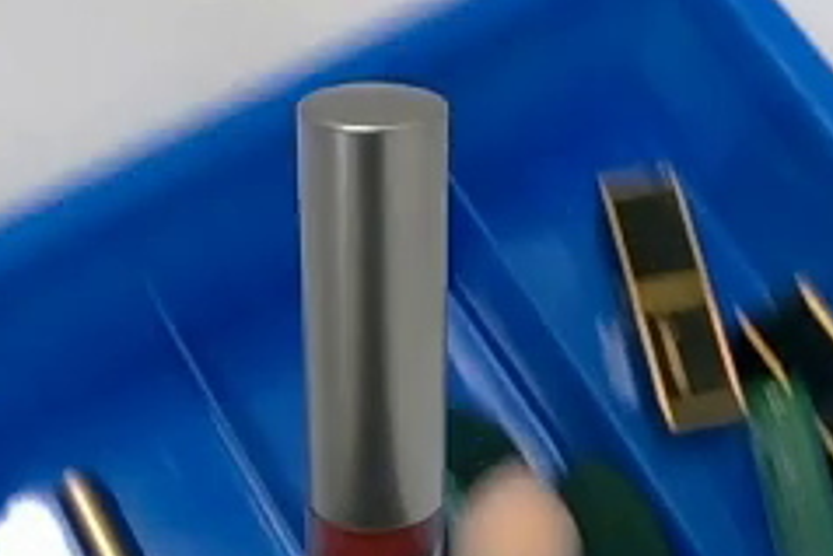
Looking at this photo, is the silver cap located at [372, 138] or the green balm stick located at [785, 428] farther from where the picture was taken?

That's the green balm stick.

Quick question, how long is the silver cap located at [372, 138]? Measure in meters.

Somewhere around 0.042 meters.

From this photo, how wide is the silver cap located at [372, 138]? Measure in meters.

Somewhere near 0.013 meters.

